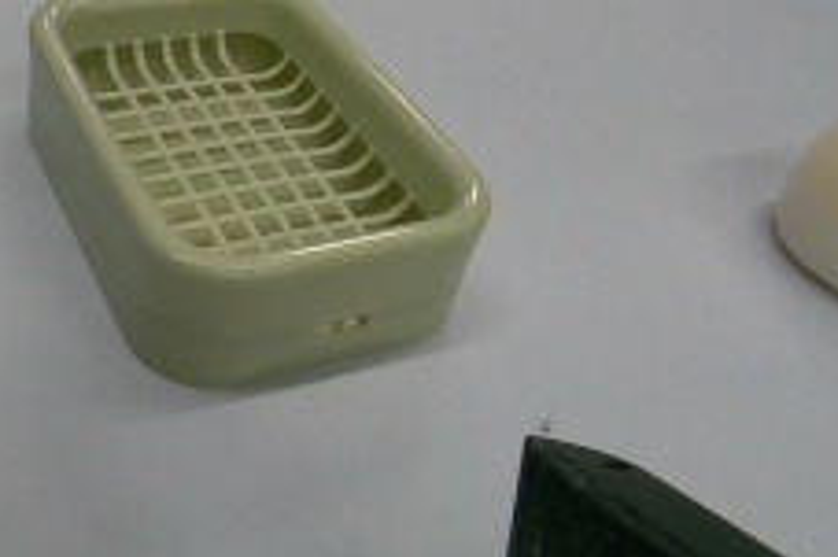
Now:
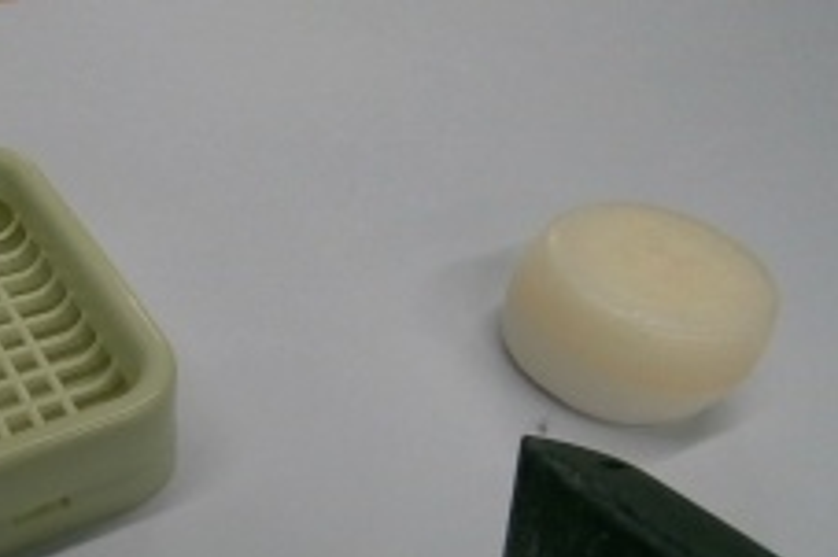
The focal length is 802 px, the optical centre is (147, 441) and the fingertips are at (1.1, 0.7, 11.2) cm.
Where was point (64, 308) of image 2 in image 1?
[346, 142]
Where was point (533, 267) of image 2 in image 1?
[826, 155]
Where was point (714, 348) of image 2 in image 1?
out of view
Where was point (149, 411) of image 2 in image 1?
[458, 236]
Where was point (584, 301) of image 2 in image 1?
out of view
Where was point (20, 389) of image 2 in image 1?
[310, 211]
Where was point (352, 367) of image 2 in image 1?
[615, 242]
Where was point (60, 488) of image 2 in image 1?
[359, 305]
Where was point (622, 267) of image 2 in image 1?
out of view
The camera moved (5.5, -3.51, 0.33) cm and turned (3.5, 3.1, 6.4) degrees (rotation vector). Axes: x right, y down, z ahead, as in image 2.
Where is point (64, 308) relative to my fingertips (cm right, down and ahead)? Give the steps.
In image 1: (346, 142)
Lens distortion: small
Without the rotation = (346, 142) rotated by (-3.5, -3.1, -6.4) degrees = (266, 182)
Disparity in x = 266 - 64 = 202 px
Pixels from centre = 266 - 147 = 119 px
Depth = (focal length * move right - pixels from centre * move ahead) / disparity = (802 * 5.5 - 119 * 0.33) / 202 = (4411 - 39.27) / 202 = 4371.73 / 202 = 21.6 cm
Right of the camera = (x - centre x) * depth / focal length = (64 - 147) * 21.6 / 802 = -2.2 cm
Down from the camera = (y - centre y) * depth / focal length = (308 - 441) * 21.6 / 802 = -3.6 cm
Offset = (right, down, depth) - fingertips = (-2.2, -3.6, 21.6) - (1.1, 0.7, 11.2) = (-3.3, -4.3, 10.4) cm
Between the fingers? no
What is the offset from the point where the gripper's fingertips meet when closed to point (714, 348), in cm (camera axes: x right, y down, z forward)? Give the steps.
In image 1: out of view, so can't triangulate
Estimated depth ≈ 20.2 cm
Right of the camera = (x - centre x) * depth / focal length = (714 - 147) * 20.2 / 802 = 14.3 cm
Down from the camera = (y - centre y) * depth / focal length = (348 - 441) * 20.2 / 802 = -2.3 cm
Offset = (right, down, depth) - fingertips = (14.3, -2.3, 20.2) - (1.1, 0.7, 11.2) = (13.2, -3.0, 9.0) cm
Between the fingers? no
